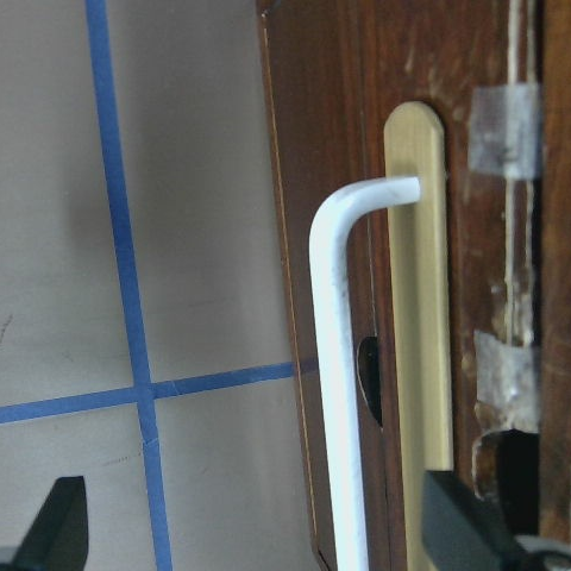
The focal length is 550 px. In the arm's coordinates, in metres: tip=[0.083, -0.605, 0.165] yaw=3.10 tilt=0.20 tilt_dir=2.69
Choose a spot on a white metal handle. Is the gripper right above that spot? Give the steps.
White metal handle: at (359, 199)
Spot straight below the gripper: (179, 333)
Gap right in the image ≈ 0.034 m
Gap up in the image ≈ 0.081 m
Image right, in the arm's axes = (cos(yaw), sin(yaw)) = (cos(3.10), sin(3.10)) = (-0.999, 0.042)
Image up, in the arm's axes = (-sin(yaw), cos(yaw)) = (-0.042, -0.999)
Move = gap right × image right + gap up × image up = 0.034 × (-0.999, 0.042) + 0.081 × (-0.042, -0.999) = (-0.037, -0.079) m
Goal = tip + move = (0.083, -0.605) + (-0.037, -0.079) = (0.046, -0.684) m
Length of the move = √((-0.037)² + (-0.079)²) = 0.087 m
Lined up (within 0.02 m)? 0.087 ≥ 0.02, so no
